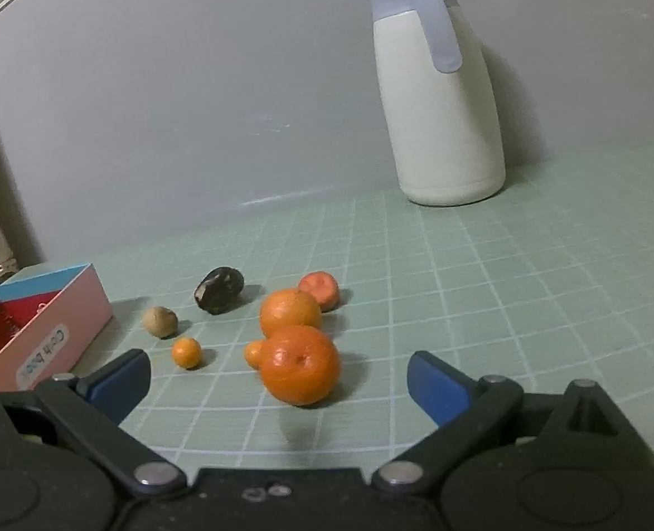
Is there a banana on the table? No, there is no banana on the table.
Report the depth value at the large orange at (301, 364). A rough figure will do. 8 in from the camera.
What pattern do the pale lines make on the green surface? A grid of squares
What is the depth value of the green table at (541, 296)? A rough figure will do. Somewhere near 10 in.
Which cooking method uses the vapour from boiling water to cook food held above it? Steaming
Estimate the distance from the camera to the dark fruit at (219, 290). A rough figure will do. Maybe 13 in.
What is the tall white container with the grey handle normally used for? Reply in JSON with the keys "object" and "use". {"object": "tall white jug with a grey handle", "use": "holding and pouring drinks"}
